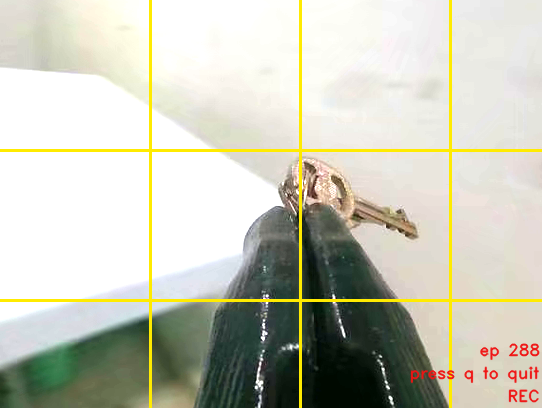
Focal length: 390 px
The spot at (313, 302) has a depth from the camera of 66 mm.
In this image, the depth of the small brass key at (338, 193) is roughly 113 mm.
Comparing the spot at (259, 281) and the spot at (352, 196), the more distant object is the spot at (352, 196).
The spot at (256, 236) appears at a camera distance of 78 mm.
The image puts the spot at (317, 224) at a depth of 82 mm.
